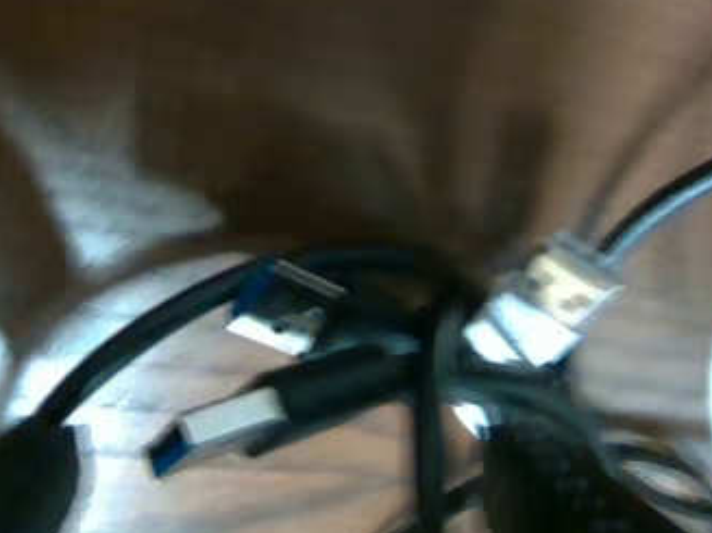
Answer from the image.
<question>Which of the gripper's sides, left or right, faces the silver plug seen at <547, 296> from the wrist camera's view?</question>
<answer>Right.</answer>
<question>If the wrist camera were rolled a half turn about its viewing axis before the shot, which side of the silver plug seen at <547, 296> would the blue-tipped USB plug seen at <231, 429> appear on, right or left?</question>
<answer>Right.</answer>
